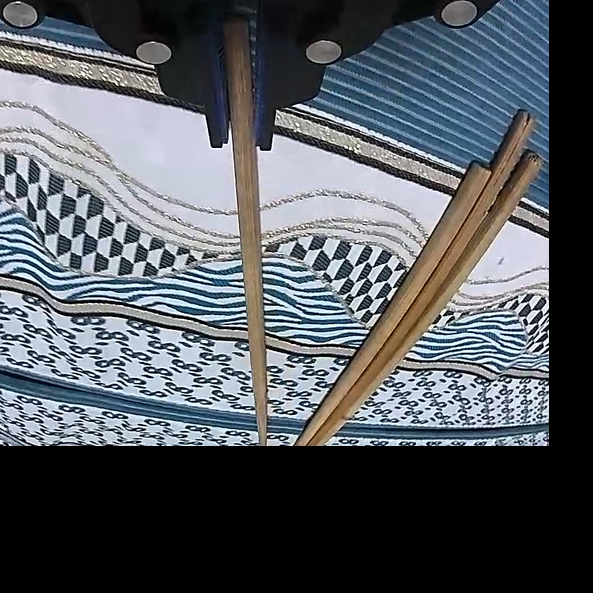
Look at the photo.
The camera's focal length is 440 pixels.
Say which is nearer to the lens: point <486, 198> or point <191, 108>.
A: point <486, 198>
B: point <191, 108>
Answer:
B: point <191, 108>
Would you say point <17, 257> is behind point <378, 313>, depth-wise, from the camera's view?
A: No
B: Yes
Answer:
A: No
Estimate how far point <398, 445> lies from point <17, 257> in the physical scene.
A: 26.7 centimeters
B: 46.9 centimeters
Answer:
A: 26.7 centimeters
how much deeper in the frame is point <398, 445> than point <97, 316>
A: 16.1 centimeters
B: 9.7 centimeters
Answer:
B: 9.7 centimeters
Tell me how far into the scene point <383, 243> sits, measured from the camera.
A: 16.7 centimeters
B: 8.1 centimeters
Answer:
A: 16.7 centimeters
